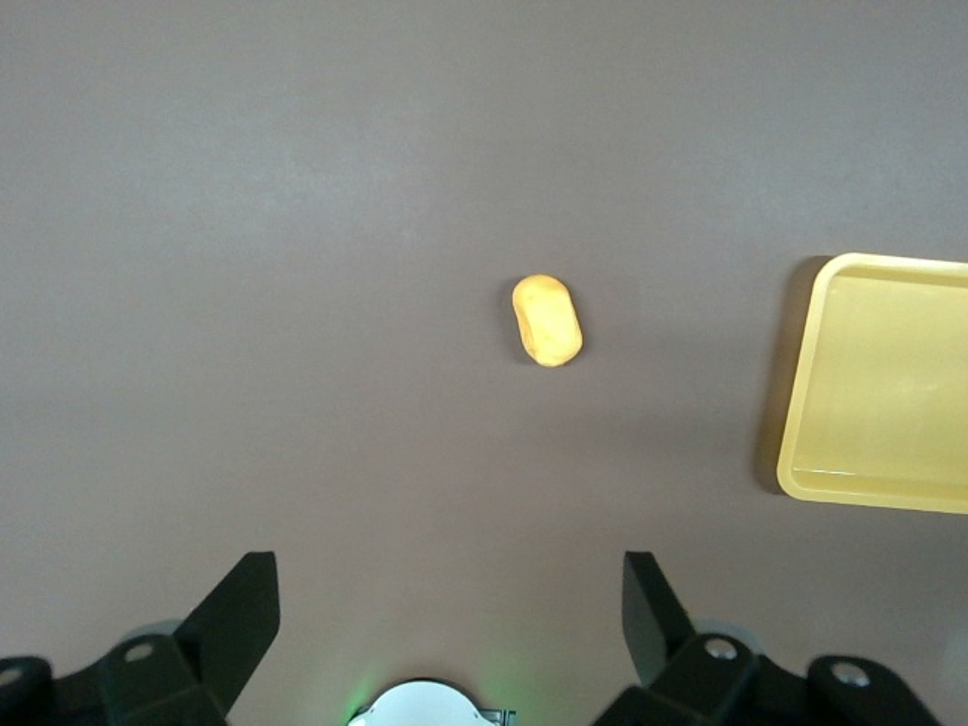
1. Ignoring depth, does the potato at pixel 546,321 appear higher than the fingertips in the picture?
yes
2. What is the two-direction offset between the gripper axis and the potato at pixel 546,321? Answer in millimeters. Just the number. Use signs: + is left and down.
-64, -73
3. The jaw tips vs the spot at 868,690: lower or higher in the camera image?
higher
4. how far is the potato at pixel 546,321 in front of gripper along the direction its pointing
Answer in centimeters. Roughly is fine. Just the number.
40
